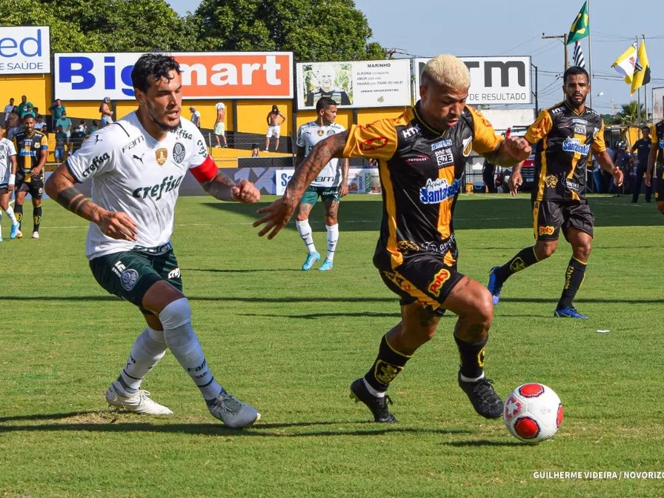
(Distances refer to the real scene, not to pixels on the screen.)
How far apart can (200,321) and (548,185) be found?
11.5 feet

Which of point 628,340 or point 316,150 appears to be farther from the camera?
point 628,340

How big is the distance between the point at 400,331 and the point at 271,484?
1.49m

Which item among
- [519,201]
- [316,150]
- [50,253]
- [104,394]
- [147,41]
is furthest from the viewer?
[147,41]

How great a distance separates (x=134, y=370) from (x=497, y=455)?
2238mm

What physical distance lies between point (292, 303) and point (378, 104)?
137 ft

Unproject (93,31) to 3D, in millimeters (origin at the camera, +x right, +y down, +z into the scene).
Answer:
(-15257, -13929, 69763)

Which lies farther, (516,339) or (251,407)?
(516,339)

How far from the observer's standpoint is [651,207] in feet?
97.6

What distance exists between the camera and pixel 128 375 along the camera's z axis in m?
6.30

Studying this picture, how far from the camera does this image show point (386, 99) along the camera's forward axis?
2067 inches

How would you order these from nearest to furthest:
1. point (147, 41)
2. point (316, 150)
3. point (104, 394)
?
1. point (316, 150)
2. point (104, 394)
3. point (147, 41)

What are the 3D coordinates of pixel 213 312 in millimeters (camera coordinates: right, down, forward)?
(-1196, 641, 11011)

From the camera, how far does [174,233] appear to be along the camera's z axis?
22.1m

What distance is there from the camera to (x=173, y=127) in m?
6.08

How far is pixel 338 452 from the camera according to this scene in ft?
17.5

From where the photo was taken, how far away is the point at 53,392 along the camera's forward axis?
7001 mm

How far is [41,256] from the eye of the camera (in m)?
17.5

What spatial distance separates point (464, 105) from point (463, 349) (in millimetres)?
1305

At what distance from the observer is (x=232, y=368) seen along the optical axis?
7776mm

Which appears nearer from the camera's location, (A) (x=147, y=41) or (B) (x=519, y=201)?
(B) (x=519, y=201)

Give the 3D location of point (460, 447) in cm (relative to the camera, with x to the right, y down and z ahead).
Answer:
(64, 98, 537)

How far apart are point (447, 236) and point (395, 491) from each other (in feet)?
5.58
